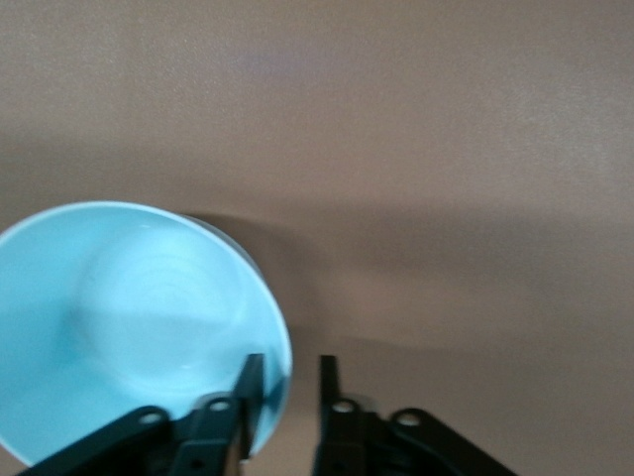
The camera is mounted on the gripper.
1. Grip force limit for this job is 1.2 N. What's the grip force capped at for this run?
1.2 N
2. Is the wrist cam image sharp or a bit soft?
A bit soft and grainy
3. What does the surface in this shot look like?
It's a plain, brownish-beige surface with soft shadows across it.
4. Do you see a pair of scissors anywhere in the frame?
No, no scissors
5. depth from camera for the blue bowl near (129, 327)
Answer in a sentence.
The blue bowl near (129, 327) sits about 18.1 centimeters away.
